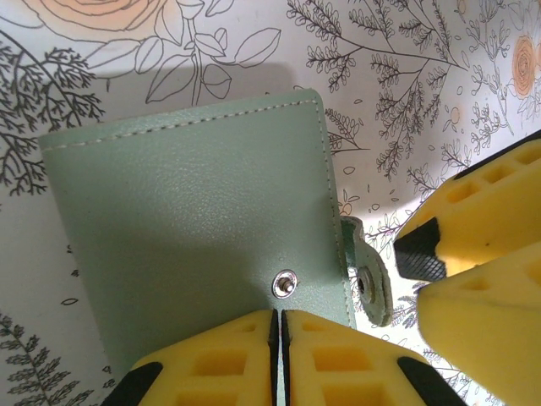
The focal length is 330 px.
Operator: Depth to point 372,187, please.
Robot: roughly 5.5 inches
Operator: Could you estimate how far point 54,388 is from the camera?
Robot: roughly 3.1 inches
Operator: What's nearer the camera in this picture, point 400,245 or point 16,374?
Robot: point 16,374
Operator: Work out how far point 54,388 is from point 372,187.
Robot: roughly 4.9 inches
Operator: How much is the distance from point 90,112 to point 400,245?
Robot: roughly 3.9 inches
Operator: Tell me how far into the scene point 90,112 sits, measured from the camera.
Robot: roughly 3.1 inches
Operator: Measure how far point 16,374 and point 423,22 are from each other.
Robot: roughly 7.6 inches
